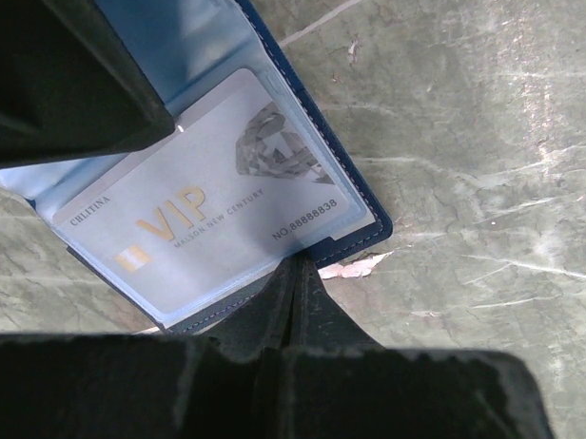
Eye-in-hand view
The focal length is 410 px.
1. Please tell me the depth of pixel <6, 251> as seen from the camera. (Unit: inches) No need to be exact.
7 inches.
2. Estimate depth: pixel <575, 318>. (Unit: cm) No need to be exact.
15 centimetres.
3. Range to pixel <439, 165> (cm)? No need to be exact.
13 centimetres.
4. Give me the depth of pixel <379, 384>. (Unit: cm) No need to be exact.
3 centimetres.
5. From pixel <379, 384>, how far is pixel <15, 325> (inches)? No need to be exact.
8 inches.
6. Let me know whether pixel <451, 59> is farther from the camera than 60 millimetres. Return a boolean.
True
